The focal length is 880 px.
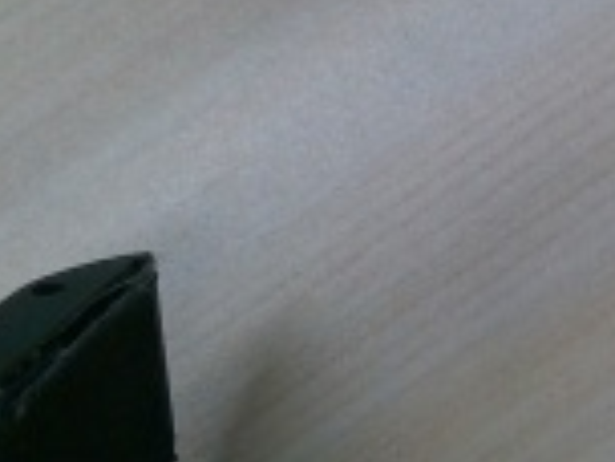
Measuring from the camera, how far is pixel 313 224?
11.6 centimetres

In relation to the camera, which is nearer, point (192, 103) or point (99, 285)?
point (99, 285)

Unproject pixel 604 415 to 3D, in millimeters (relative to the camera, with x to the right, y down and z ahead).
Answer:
(36, 23, 102)

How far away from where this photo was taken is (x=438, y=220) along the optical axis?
0.112 meters

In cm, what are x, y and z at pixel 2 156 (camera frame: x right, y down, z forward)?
(-3.9, -1.0, 12.9)

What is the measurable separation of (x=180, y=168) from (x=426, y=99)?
3.4 cm

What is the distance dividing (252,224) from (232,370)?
0.062ft

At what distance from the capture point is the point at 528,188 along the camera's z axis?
0.360 feet

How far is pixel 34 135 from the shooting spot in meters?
0.129

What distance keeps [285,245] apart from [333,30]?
3.0 cm

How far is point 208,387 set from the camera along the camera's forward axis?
0.381 ft

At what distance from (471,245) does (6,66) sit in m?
0.068

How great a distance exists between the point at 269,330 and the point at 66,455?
1.60 inches

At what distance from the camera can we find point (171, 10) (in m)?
0.127

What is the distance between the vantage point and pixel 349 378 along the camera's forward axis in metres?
0.111

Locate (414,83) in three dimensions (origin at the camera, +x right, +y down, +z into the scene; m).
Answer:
(0.014, -0.020, 0.116)

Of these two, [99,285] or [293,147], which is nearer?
[99,285]

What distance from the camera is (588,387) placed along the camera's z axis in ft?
0.339

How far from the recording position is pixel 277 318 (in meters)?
0.115
